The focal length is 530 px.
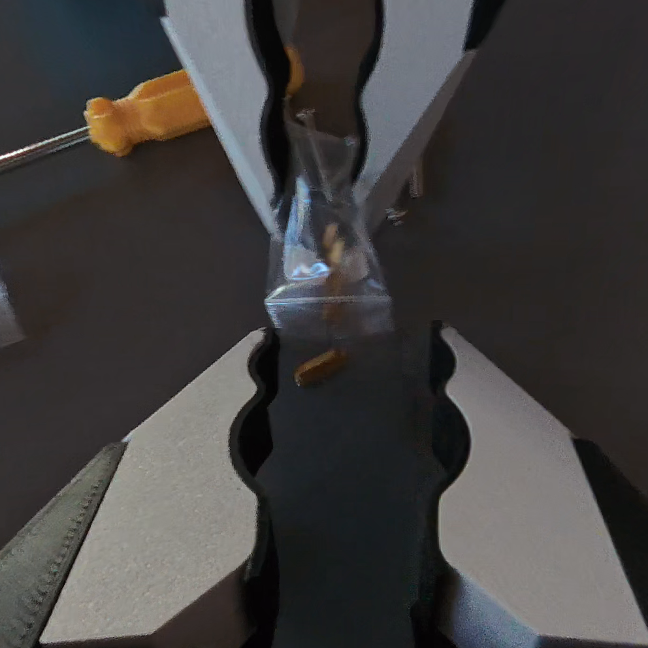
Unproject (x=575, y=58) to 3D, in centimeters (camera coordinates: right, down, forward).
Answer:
(9.6, -9.8, 20.4)

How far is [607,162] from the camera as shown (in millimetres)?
186

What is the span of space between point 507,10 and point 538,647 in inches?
8.91

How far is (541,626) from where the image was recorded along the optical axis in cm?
5.9

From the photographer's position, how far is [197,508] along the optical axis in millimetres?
79

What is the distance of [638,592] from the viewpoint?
2.43 inches

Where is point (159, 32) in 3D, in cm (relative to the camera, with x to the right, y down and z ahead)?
(-5.8, -10.3, 20.7)

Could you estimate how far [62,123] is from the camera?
19.0 cm

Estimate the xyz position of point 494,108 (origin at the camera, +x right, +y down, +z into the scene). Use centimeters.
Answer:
(6.2, -7.6, 19.4)

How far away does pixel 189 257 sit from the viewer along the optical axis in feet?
0.559

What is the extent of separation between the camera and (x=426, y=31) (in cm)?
11.7

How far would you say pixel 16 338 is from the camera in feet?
0.521

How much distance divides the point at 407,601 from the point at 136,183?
0.498 ft

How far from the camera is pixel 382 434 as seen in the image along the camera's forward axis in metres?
0.148
